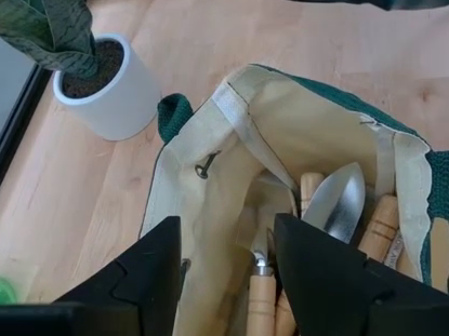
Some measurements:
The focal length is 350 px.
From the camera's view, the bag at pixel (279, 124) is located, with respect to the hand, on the right.
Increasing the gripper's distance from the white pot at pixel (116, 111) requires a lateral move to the right.
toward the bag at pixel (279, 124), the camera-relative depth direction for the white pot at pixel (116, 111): closer
